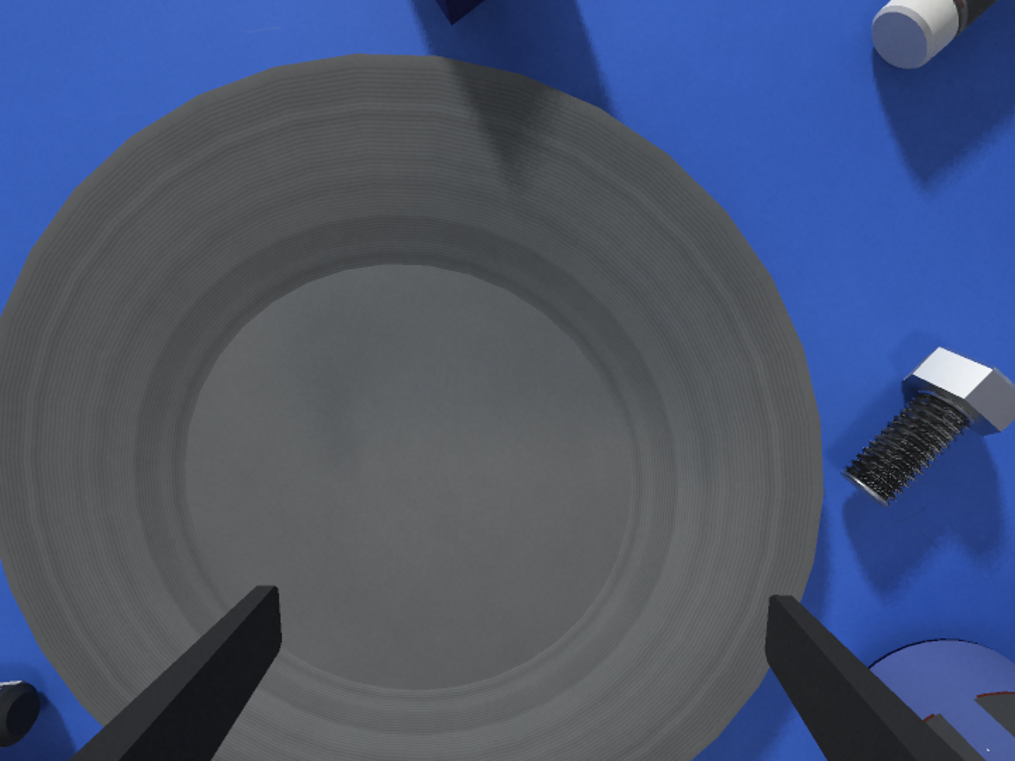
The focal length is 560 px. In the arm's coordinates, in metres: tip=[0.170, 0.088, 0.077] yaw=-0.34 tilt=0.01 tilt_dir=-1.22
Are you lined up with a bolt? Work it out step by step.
Bolt: at (932, 420)
Spot straight below the gripper: (520, 500)
Error right in the picture ≈ 0.115 m
Error up in the picture ≈ 0.031 m
Picture right, in the arm's axes = (cos(yaw), sin(yaw)) = (cos(-0.34), sin(-0.34)) = (0.943, -0.333)
Picture up, in the arm's axes = (-sin(yaw), cos(yaw)) = (0.333, 0.943)
Move = error right * picture right + error up * picture up = 0.115 * (0.943, -0.333) + 0.031 * (0.333, 0.943) = (0.119, -0.009) m
New position = tip + move = (0.170, 0.088) + (0.119, -0.009) = (0.289, 0.079) m
Length of the move = sqrt(0.119^2 + (-0.009)^2) = 0.119 m
Lined up (within 0.02 m)? 0.119 >= 0.02, so no
